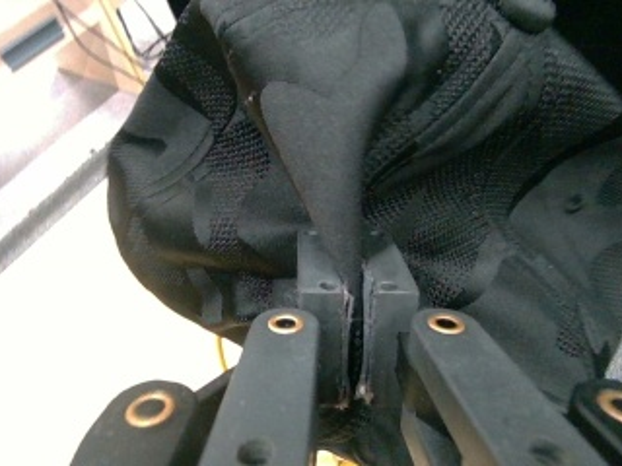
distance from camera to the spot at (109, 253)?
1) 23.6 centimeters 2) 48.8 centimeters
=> 2
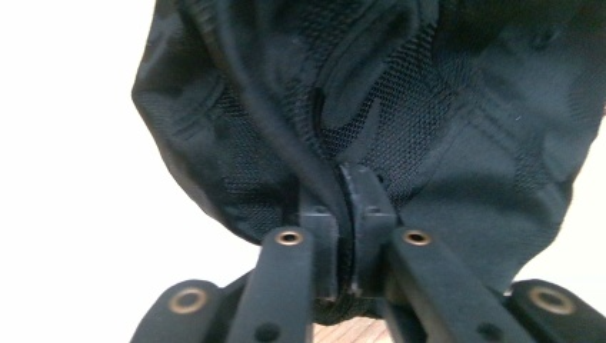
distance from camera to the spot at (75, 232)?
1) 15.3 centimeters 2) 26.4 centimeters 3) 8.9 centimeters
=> 1
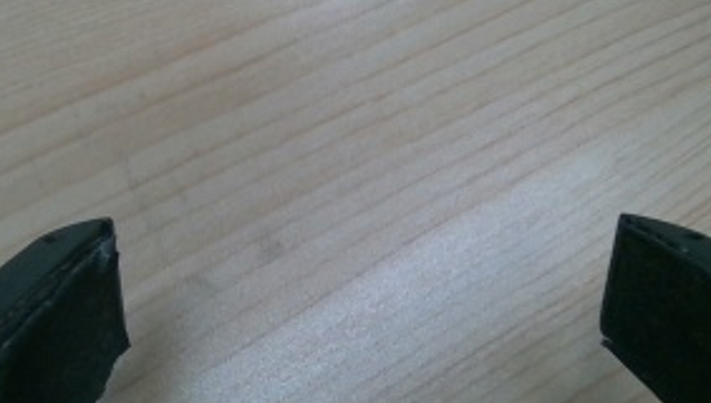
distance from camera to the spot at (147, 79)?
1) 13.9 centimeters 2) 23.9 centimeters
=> 1
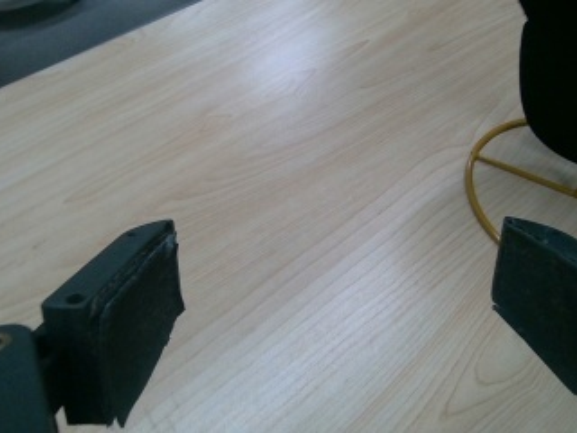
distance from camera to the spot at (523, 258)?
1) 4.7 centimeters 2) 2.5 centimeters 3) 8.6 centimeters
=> 3
